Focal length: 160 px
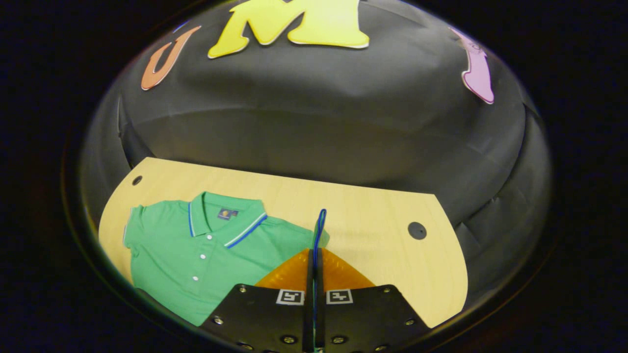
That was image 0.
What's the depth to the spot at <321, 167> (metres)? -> Approximately 0.38 m.
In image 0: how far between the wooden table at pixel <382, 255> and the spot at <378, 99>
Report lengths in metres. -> Approximately 0.33 m.
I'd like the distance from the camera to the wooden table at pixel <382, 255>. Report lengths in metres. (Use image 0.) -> Approximately 0.24 m.
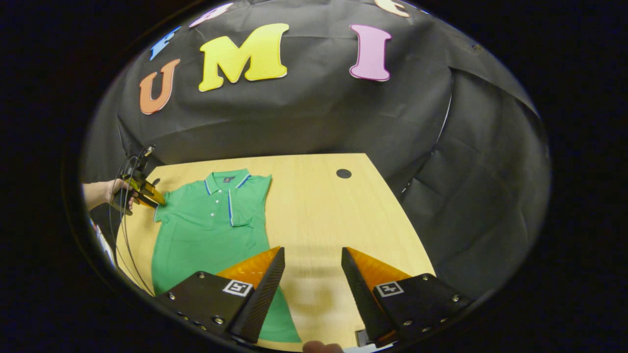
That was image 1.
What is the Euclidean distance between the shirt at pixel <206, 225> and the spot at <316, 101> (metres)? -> Approximately 0.57 m.
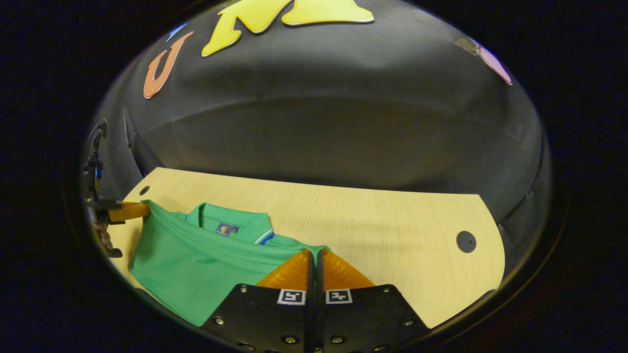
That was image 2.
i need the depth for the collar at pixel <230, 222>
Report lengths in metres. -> Approximately 0.23 m.
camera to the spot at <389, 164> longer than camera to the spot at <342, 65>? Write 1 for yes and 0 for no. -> 1
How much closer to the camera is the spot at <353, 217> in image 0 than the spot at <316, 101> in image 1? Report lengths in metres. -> 0.18 m.
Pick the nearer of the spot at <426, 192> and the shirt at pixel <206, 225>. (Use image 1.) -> The shirt at pixel <206, 225>.
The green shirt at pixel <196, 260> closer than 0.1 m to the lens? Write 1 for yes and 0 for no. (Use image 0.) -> 0
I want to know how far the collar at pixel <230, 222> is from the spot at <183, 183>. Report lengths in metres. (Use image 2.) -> Approximately 0.26 m.
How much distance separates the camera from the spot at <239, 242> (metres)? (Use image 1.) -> Approximately 0.31 m.
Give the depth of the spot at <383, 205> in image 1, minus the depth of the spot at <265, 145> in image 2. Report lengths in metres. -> 0.13 m.
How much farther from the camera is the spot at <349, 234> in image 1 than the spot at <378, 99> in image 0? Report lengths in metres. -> 0.10 m.
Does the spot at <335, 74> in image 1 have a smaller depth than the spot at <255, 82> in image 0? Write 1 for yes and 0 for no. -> 0
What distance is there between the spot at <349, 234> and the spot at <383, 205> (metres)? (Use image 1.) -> Approximately 0.15 m.
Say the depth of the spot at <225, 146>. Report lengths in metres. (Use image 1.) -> Approximately 0.59 m.
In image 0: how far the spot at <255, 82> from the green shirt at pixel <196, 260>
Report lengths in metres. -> Approximately 0.39 m.
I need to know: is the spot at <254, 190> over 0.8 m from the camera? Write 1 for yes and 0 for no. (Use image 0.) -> 0
